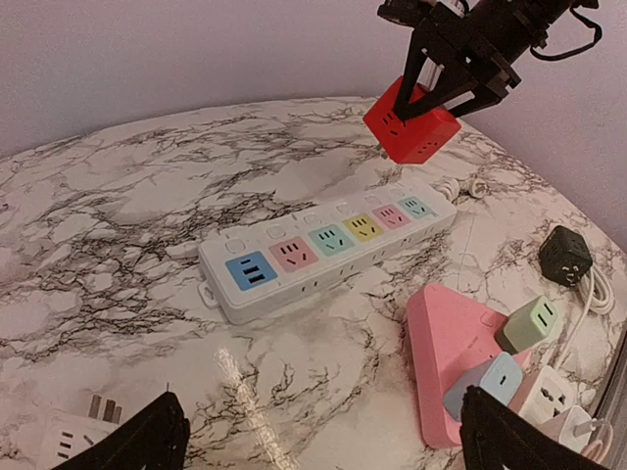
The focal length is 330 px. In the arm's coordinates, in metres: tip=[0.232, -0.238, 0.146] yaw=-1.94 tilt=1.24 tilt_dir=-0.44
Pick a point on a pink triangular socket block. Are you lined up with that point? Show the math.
Pink triangular socket block: at (454, 328)
Going straight down, the gripper lands at: (283, 466)
Offset right in the image ≈ 0.126 m
Offset up in the image ≈ 0.097 m
Image right, in the arm's axes = (cos(yaw), sin(yaw)) = (cos(-1.94), sin(-1.94)) = (-0.361, -0.933)
Image up, in the arm's axes = (-sin(yaw), cos(yaw)) = (0.933, -0.361)
Move = offset right × image right + offset up × image up = 0.126 × (-0.361, -0.933) + 0.097 × (0.933, -0.361) = (0.045, -0.153) m
Goal = tip + move = (0.232, -0.238) + (0.045, -0.153) = (0.277, -0.391) m
Length of the move = √(0.045² + (-0.153)²) = 0.159 m
Lined up (within 0.02 m)? 0.159 ≥ 0.02, so no
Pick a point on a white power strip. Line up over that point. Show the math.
White power strip: at (262, 266)
Going straight down, the gripper lands at: (283, 466)
Offset right in the image ≈ -0.030 m
Offset up in the image ≈ 0.152 m
Image right, in the arm's axes = (cos(yaw), sin(yaw)) = (cos(-1.94), sin(-1.94)) = (-0.361, -0.933)
Image up, in the arm's axes = (-sin(yaw), cos(yaw)) = (0.933, -0.361)
Move = offset right × image right + offset up × image up = -0.030 × (-0.361, -0.933) + 0.152 × (0.933, -0.361) = (0.153, -0.027) m
Goal = tip + move = (0.232, -0.238) + (0.153, -0.027) = (0.385, -0.265) m
Length of the move = √(0.153² + (-0.027)²) = 0.155 m
Already lined up (within 0.02 m)? 0.155 ≥ 0.02, so no
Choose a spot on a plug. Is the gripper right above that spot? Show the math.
Plug: at (530, 323)
Going straight down, the gripper lands at: (283, 466)
Offset right in the image ≈ 0.179 m
Offset up in the image ≈ 0.081 m
Image right, in the arm's axes = (cos(yaw), sin(yaw)) = (cos(-1.94), sin(-1.94)) = (-0.361, -0.933)
Image up, in the arm's axes = (-sin(yaw), cos(yaw)) = (0.933, -0.361)
Move = offset right × image right + offset up × image up = 0.179 × (-0.361, -0.933) + 0.081 × (0.933, -0.361) = (0.011, -0.196) m
Goal = tip + move = (0.232, -0.238) + (0.011, -0.196) = (0.243, -0.434) m
Length of the move = √(0.011² + (-0.196)²) = 0.196 m
Lined up (within 0.02 m)? 0.196 ≥ 0.02, so no
